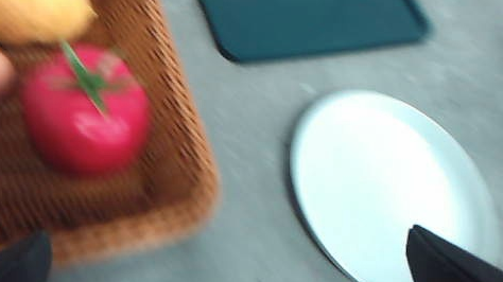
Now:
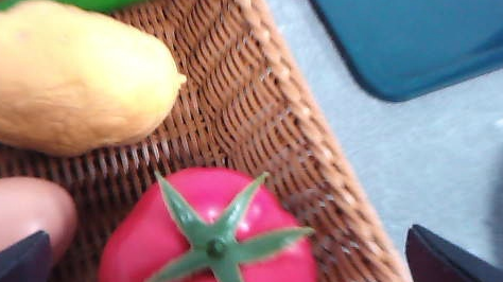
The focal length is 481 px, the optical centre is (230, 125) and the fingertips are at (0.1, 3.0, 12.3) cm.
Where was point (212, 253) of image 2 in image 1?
[88, 86]
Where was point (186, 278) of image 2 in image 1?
[72, 93]
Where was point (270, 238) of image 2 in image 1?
[120, 83]
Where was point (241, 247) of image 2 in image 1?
[104, 85]
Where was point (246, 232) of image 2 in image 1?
[109, 79]
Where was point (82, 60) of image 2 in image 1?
out of view
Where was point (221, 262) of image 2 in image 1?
[92, 91]
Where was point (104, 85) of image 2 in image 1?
out of view
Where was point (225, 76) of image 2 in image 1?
[122, 17]
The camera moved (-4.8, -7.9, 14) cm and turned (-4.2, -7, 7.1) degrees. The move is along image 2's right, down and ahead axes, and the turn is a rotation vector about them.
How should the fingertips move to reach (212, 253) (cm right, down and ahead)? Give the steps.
Match in image 1: (88, 86)
Lens distortion: small
With the camera's turn undone = (88, 86) rotated by (4.2, 7, -7.1) degrees = (143, 66)
Parallax in y = 66 - 253 = -187 px
Pixels from centre = 66 - 125 = -59 px
Depth = (focal length * move down - pixels from centre * move ahead) / parallax = (481 * (-7.9) - (-59) * 14) / (-187) = (-3799.9 - (-826)) / (-187) = -2973.9 / (-187) = 15.9 cm
Right of the camera = (x - centre x) * depth / focal length = (212 - 230) * 15.9 / 481 = -0.6 cm
Down from the camera = (y - centre y) * depth / focal length = (253 - 125) * 15.9 / 481 = 4.2 cm
From the fingertips = (right, down, depth) - fingertips = (-0.6, 4.2, 15.9) - (0.1, 3.0, 12.3) = (-0.7, 1.2, 3.6) cm
Between the fingers? no
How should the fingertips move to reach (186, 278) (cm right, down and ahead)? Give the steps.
Match in image 1: (72, 93)
Lens distortion: small
With the camera's turn undone = (72, 93) rotated by (4.2, 7, -7.1) degrees = (129, 75)
Parallax in y = 75 - 278 = -203 px
Pixels from centre = 75 - 125 = -50 px
Depth = (focal length * move down - pixels from centre * move ahead) / parallax = (481 * (-7.9) - (-50) * 14) / (-203) = (-3799.9 - (-700)) / (-203) = -3099.9 / (-203) = 15.3 cm
Right of the camera = (x - centre x) * depth / focal length = (186 - 230) * 15.3 / 481 = -1.4 cm
Down from the camera = (y - centre y) * depth / focal length = (278 - 125) * 15.3 / 481 = 4.9 cm
From the fingertips = (right, down, depth) - fingertips = (-1.4, 4.9, 15.3) - (0.1, 3.0, 12.3) = (-1.5, 1.9, 3.0) cm
Between the fingers? no
